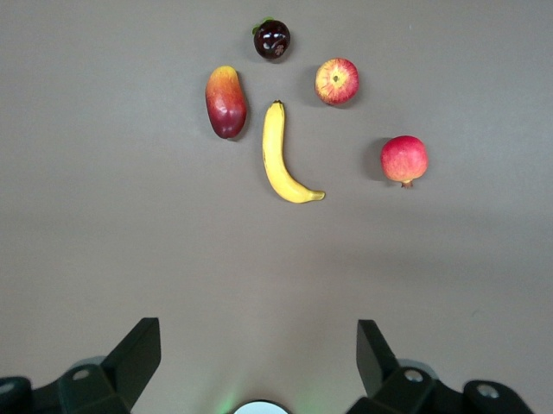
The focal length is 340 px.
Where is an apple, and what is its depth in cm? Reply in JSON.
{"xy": [337, 78], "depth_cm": 53.4}
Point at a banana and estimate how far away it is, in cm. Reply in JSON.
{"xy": [287, 187], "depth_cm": 59.8}
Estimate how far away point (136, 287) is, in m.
0.691
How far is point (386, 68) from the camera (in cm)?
58.1
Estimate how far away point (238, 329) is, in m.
0.690
